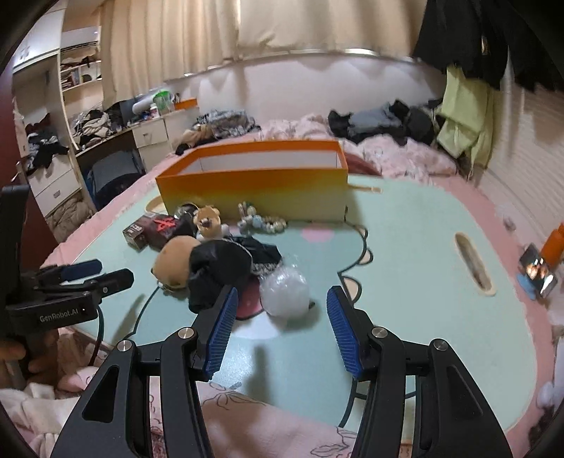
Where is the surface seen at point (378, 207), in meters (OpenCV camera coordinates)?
(0.131, -0.039, 0.269)

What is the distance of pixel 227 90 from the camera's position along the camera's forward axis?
1.305 meters

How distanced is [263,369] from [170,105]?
1682mm

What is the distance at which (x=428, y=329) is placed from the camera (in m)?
0.128

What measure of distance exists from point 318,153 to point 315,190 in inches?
4.78

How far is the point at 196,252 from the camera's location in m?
0.151

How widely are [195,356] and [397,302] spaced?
15.4 cm

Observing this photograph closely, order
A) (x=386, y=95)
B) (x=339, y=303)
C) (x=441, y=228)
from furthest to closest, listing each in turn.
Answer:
(x=386, y=95) > (x=441, y=228) > (x=339, y=303)

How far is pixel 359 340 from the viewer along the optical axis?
0.070 m

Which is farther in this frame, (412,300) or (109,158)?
(109,158)

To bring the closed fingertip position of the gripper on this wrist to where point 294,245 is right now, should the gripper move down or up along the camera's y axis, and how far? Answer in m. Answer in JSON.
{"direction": "up", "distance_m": 0.027}

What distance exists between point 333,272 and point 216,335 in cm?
13.3

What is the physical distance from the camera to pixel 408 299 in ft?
0.503

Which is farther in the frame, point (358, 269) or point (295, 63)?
point (295, 63)

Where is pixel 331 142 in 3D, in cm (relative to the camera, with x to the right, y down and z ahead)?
(7.7, -14.2, 30.1)

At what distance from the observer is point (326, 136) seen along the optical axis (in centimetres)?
97.5

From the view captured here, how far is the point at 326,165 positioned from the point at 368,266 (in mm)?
190

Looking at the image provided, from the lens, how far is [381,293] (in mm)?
163

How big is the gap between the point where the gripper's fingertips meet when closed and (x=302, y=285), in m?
0.021

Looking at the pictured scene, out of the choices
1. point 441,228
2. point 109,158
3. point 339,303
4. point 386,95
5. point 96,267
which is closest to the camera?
point 339,303

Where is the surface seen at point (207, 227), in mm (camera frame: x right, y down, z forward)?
(-74, -9, 211)

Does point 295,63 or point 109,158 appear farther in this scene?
point 109,158

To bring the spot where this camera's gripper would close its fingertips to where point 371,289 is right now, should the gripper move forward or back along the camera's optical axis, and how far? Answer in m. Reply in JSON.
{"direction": "forward", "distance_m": 0.039}

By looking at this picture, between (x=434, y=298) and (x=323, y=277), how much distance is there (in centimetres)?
10.4

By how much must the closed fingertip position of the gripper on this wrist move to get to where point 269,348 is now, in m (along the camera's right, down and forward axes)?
(-0.009, 0.041, 0.007)

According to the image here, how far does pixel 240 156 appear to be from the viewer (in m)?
0.335

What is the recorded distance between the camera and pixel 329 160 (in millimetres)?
316
